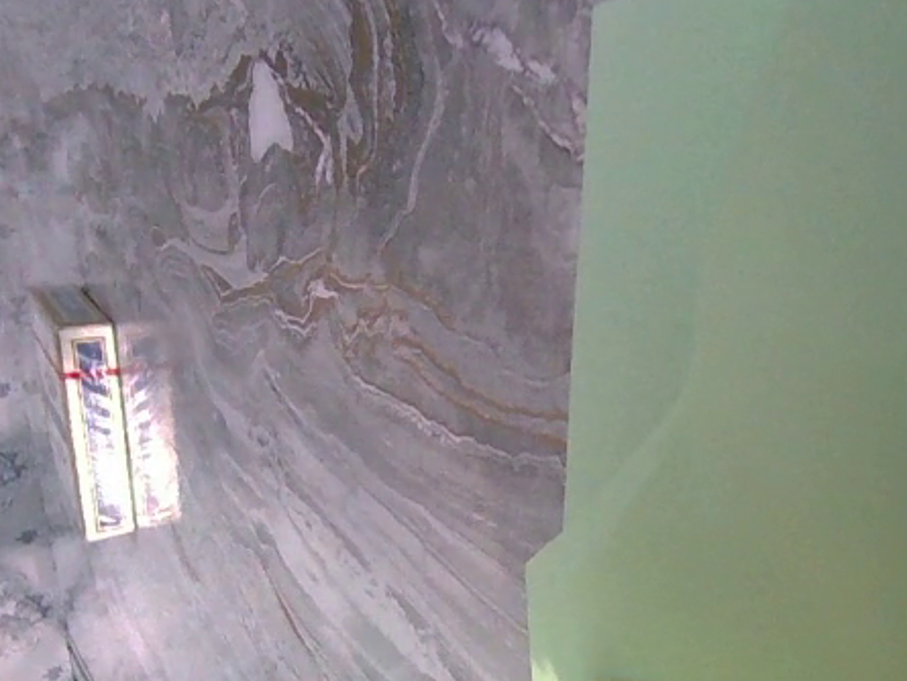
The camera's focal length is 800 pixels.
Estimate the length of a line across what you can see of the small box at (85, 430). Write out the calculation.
True size ≈ 10.0 cm
Edges: (70, 289), (98, 538)
Size in the image = sqrt((98 - 70)^2 + (538 - 289)^2) = 251 px
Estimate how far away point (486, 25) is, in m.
0.096
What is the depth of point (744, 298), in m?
0.073
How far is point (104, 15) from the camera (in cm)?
23.0
